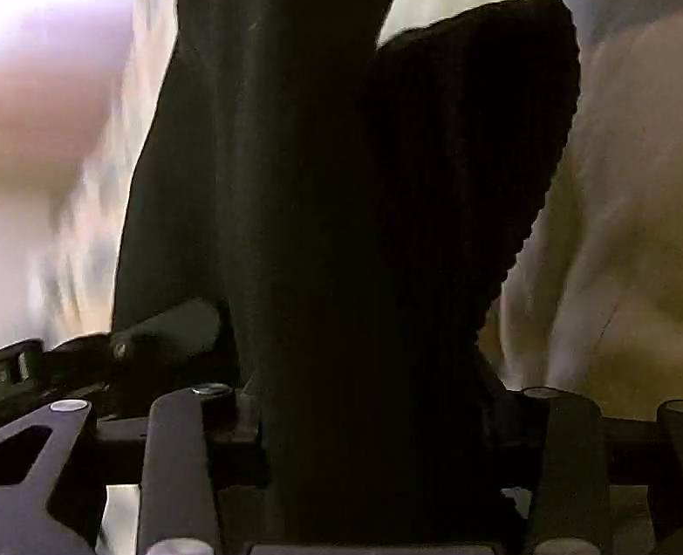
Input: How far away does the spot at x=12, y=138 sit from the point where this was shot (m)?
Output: The spot at x=12, y=138 appears at a camera distance of 2.12 m.
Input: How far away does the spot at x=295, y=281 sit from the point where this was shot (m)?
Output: The spot at x=295, y=281 appears at a camera distance of 0.10 m.
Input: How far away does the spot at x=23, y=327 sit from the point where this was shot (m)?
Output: The spot at x=23, y=327 appears at a camera distance of 1.93 m.
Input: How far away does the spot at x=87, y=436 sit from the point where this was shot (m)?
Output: The spot at x=87, y=436 appears at a camera distance of 0.09 m.
